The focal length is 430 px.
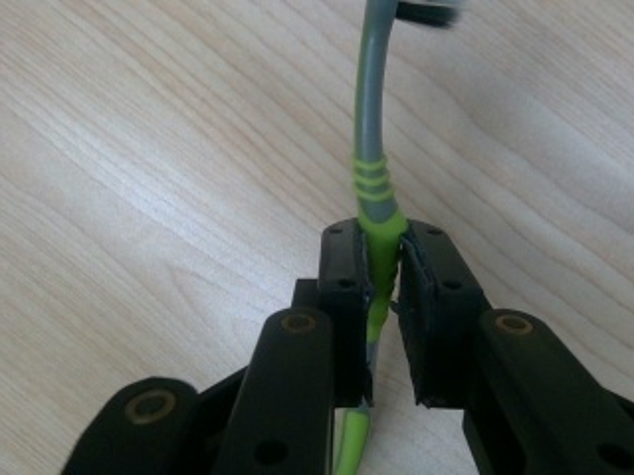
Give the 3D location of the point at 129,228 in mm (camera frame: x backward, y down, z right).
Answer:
(-167, -3, -71)

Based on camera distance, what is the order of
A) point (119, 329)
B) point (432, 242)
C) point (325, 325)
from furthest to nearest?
point (119, 329)
point (432, 242)
point (325, 325)

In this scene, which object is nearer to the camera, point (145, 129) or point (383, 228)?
point (383, 228)

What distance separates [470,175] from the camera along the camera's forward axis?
15.1 centimetres

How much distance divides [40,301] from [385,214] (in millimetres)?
149

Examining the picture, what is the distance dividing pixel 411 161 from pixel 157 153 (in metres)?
0.094

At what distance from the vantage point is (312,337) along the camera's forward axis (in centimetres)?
7.0

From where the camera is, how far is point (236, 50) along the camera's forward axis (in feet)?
0.516

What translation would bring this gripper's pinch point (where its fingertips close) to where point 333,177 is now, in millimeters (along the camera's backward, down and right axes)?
(-45, -28, -8)

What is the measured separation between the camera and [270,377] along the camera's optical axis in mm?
61

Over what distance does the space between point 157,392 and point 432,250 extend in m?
0.058

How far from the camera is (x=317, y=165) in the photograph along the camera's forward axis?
0.514ft

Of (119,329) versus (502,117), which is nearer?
(502,117)

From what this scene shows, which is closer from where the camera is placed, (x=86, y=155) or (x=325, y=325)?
(x=325, y=325)

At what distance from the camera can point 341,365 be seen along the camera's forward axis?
80 millimetres

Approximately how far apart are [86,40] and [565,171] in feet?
0.595

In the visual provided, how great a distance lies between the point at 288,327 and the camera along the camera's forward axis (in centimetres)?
7.3

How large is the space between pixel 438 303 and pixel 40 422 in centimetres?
17.8

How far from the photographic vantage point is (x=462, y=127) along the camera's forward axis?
0.492 ft

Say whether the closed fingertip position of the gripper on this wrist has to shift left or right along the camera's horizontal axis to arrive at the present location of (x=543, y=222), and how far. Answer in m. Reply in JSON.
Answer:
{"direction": "right", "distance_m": 0.066}

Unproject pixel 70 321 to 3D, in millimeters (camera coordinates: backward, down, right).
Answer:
(-172, 33, -96)

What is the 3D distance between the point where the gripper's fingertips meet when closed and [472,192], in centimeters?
6.1

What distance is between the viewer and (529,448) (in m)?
0.053

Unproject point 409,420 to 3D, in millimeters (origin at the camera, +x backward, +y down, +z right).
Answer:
(-159, 69, 35)

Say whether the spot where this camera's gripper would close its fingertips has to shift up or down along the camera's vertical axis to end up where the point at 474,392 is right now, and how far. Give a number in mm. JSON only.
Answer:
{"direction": "down", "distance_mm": 21}

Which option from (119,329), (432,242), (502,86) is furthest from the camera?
(119,329)

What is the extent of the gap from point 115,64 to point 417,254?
0.138 m
